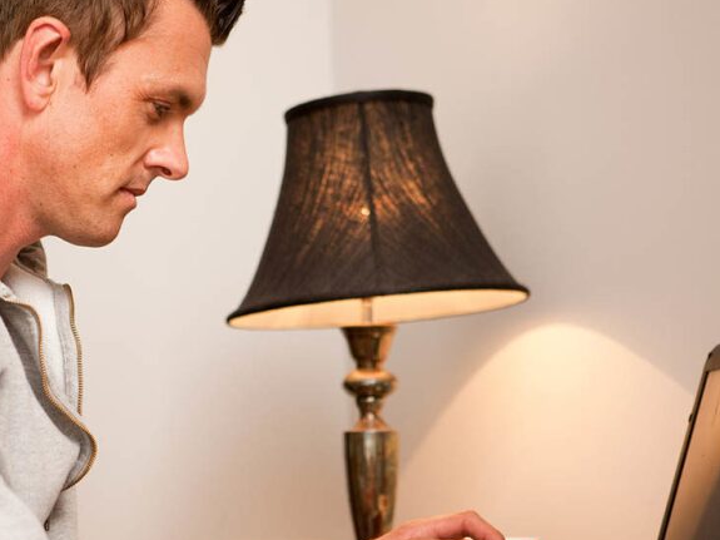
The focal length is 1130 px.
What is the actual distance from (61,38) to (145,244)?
39.0 inches

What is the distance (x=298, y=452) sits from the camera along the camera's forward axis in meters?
2.16

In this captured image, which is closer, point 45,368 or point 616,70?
point 45,368

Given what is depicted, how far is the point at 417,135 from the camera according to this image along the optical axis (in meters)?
1.58

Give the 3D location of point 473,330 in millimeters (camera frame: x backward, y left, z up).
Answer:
(-1862, -187, -99)

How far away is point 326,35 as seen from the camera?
2.30 meters

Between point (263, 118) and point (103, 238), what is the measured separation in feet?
3.59

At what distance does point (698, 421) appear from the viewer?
1.23 m

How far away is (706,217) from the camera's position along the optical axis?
1445 millimetres

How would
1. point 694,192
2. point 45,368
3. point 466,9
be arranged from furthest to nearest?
point 466,9 > point 694,192 > point 45,368

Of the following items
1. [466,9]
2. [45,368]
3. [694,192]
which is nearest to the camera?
[45,368]

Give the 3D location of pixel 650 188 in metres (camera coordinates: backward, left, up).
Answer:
(-1.53, -0.39, 0.11)

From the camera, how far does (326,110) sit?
1574 millimetres

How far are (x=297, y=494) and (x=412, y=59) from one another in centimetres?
84

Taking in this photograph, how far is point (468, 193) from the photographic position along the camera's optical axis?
1891 millimetres

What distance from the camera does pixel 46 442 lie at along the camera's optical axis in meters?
1.03

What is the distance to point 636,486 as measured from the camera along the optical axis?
153cm

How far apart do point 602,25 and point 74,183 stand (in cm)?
86

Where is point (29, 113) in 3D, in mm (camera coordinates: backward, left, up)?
(-1062, 310, 147)

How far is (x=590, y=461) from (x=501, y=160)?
0.50 m

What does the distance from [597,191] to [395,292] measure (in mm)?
385

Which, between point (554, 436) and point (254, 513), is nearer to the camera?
point (554, 436)

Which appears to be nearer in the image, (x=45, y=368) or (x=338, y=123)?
(x=45, y=368)
